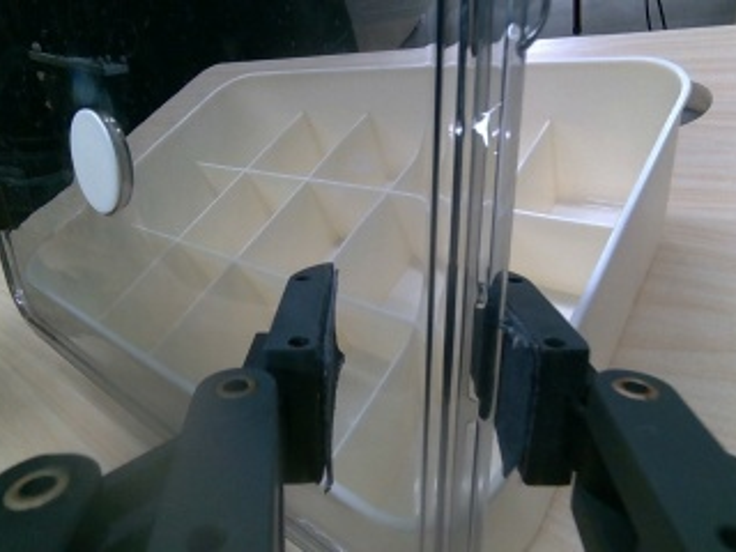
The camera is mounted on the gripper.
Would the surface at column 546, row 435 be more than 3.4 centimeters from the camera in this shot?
yep
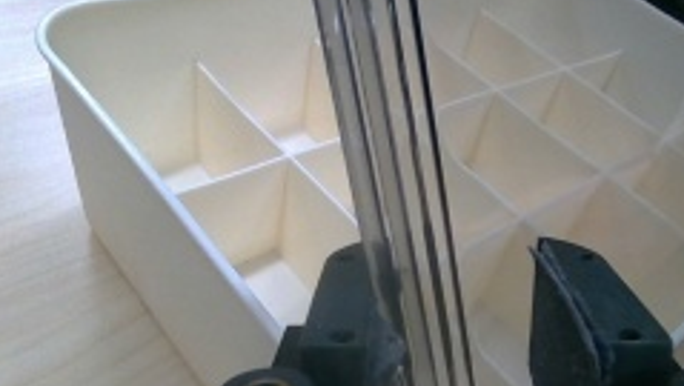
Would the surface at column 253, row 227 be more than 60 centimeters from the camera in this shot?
nope
